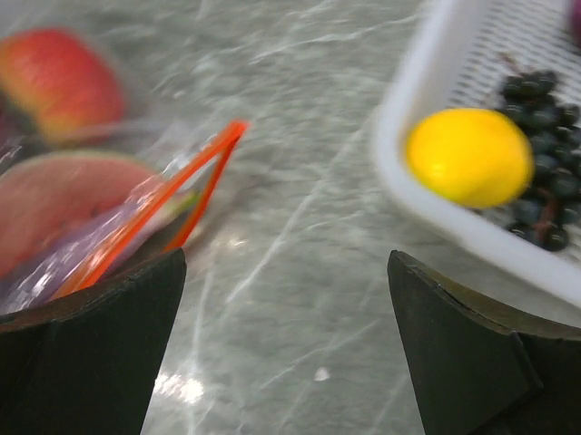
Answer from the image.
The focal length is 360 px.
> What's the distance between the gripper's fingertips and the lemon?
Roughly 12.0 cm
